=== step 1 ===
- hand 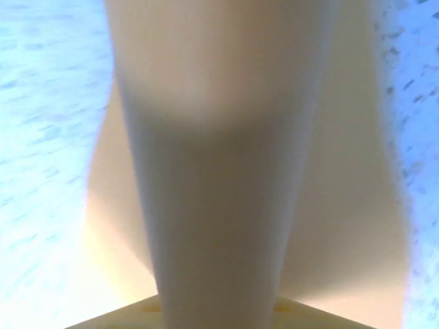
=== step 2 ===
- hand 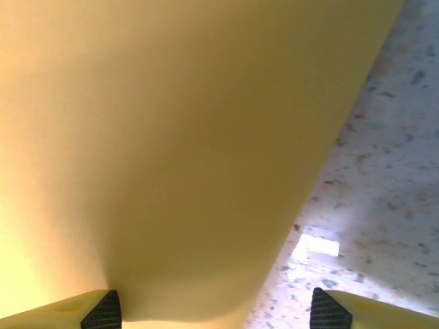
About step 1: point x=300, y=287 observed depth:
11.7 cm
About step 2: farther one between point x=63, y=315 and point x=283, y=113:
point x=283, y=113
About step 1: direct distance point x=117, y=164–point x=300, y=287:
7.8 cm
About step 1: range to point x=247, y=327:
6.6 cm
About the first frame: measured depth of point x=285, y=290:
11.9 cm
